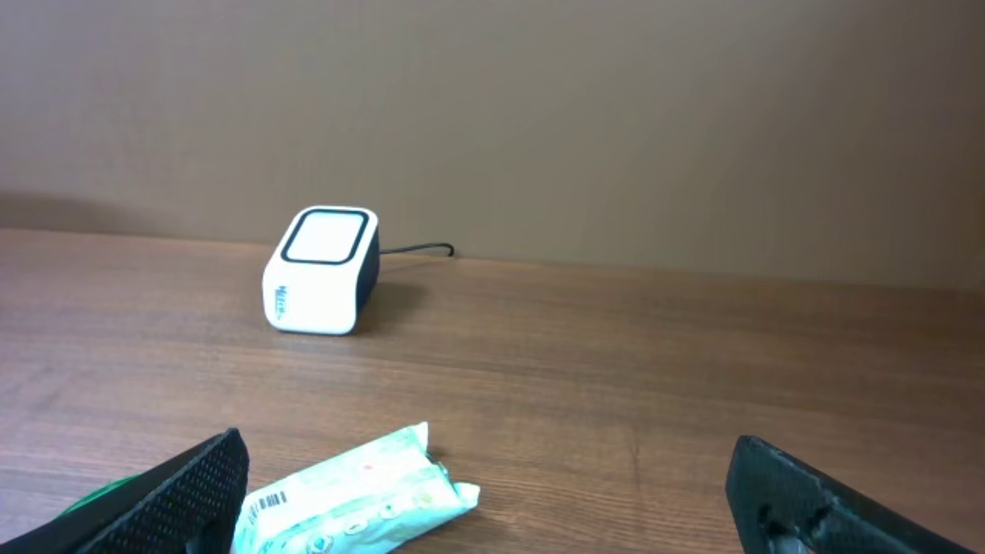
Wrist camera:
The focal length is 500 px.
> how far is the white barcode scanner @ (323, 266) off the gripper centerline, left or right in mm?
Estimate: 152 millimeters left.
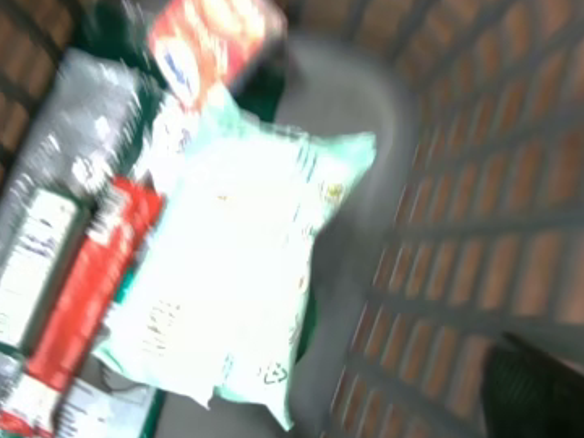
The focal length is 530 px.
> how far is the red pack @ (130, 208) off the gripper centerline, left or right in mm?
Estimate: 61 millimeters left.
